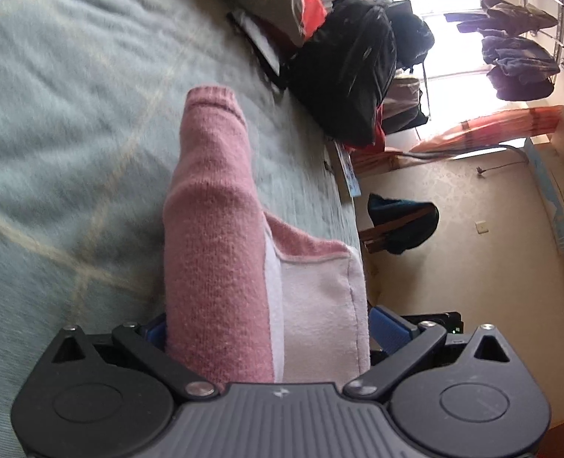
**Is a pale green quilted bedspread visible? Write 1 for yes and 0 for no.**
1

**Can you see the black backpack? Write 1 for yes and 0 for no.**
1

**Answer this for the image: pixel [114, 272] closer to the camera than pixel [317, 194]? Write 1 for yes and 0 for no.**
1

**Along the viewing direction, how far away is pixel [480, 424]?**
~0.038 m

